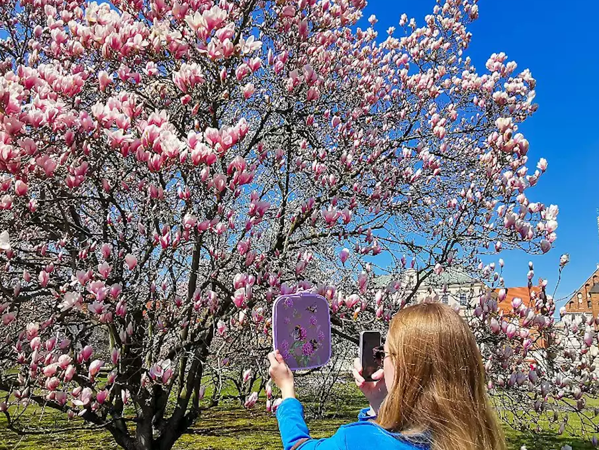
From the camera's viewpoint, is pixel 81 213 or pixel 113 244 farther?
pixel 81 213

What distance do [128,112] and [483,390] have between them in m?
2.14

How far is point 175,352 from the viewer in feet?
11.3

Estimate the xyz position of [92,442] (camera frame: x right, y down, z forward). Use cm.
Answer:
(-415, 435, 891)

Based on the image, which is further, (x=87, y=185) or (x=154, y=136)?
(x=87, y=185)

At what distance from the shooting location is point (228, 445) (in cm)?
831

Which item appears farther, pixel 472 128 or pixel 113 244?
pixel 472 128

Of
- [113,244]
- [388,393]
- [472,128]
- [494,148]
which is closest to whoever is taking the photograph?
[388,393]

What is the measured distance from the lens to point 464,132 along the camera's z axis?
462cm

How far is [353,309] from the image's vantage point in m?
3.18

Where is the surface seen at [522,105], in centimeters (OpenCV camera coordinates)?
(215, -116, 441)

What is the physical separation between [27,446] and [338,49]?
9006mm

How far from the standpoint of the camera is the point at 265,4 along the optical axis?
366cm

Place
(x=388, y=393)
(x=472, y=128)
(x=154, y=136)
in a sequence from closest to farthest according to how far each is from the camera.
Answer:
(x=388, y=393), (x=154, y=136), (x=472, y=128)

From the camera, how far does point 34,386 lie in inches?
108

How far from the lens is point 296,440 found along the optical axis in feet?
4.44

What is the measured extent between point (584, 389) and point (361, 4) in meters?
3.95

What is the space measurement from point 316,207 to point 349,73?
2030 mm

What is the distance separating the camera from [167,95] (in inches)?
128

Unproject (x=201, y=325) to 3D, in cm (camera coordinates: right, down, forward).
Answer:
(-78, 80, 356)

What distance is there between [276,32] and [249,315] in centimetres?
238

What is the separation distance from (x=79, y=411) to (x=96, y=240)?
1.13m

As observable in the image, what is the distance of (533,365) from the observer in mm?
3308
